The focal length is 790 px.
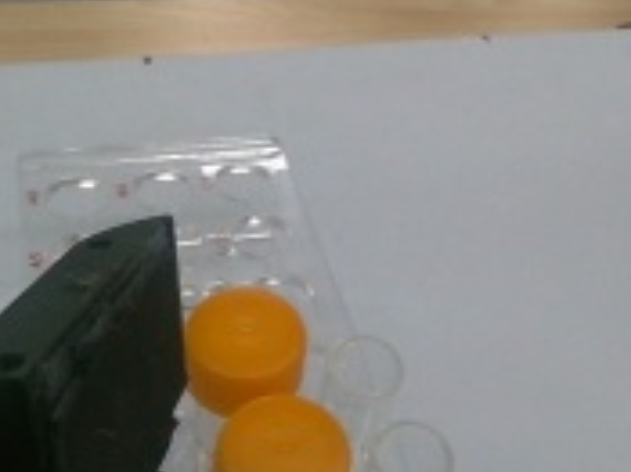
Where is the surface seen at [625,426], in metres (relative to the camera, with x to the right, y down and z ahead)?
(0.112, 0.069, 0.272)

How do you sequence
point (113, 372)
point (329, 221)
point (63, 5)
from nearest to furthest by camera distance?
1. point (113, 372)
2. point (329, 221)
3. point (63, 5)

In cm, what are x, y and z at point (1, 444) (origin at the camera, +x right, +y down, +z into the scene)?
(-2.6, 1.8, 6.7)

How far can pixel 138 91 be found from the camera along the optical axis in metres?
0.391

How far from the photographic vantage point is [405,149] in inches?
14.95

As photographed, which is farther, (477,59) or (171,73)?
(477,59)

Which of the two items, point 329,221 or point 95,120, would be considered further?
point 95,120

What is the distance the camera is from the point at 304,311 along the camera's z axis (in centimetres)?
20.9

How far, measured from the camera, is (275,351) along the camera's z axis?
13.1cm

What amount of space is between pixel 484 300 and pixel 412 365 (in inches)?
1.89

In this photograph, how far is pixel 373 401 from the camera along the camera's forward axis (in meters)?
0.148

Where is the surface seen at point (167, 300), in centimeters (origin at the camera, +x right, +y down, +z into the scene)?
(-1.7, 0.8, 9.2)

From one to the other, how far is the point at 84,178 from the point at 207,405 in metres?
0.122

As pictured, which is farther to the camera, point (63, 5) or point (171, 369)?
point (63, 5)

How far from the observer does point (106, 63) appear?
40.6 cm

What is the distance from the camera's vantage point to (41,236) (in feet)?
0.713

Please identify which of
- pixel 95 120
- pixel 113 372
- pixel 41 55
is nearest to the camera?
pixel 113 372

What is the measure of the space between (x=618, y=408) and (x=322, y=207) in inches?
5.80

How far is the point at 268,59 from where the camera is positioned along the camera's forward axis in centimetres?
42.5

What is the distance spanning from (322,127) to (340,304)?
0.187m

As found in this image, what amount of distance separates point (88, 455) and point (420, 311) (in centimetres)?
23.9

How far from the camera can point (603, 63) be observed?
1.526 feet

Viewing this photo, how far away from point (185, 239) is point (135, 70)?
20.8 cm
